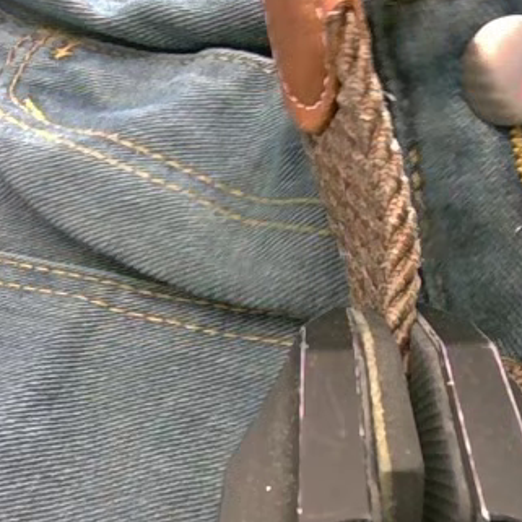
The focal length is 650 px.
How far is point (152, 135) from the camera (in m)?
0.12
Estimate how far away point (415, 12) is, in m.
0.09
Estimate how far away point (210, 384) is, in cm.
11.5
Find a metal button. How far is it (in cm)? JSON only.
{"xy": [513, 59], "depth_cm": 8.6}
